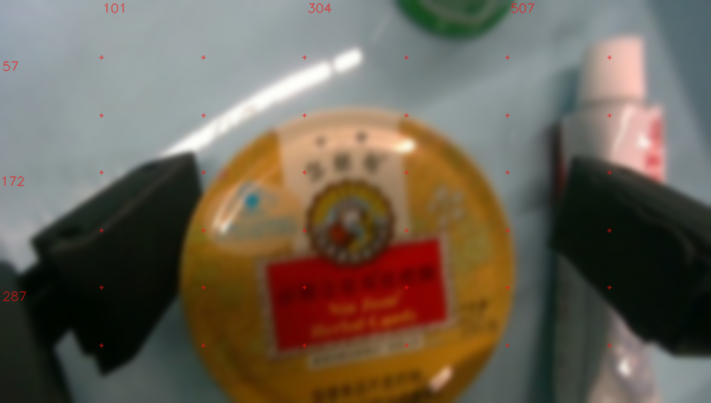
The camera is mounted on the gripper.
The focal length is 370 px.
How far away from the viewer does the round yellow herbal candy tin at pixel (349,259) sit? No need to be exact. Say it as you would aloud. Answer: three inches
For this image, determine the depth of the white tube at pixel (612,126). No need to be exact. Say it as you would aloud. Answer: three inches
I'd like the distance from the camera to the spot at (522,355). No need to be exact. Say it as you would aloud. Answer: four inches
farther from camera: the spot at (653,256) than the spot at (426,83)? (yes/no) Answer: no
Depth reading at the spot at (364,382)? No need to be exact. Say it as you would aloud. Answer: three inches
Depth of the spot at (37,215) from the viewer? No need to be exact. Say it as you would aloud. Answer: three inches
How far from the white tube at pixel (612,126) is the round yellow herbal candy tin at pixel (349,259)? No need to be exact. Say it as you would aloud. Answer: three inches
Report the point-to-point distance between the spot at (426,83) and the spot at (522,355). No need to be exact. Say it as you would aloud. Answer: three inches
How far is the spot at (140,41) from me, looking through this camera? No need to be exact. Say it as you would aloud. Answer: four inches
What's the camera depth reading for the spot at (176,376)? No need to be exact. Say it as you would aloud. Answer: four inches
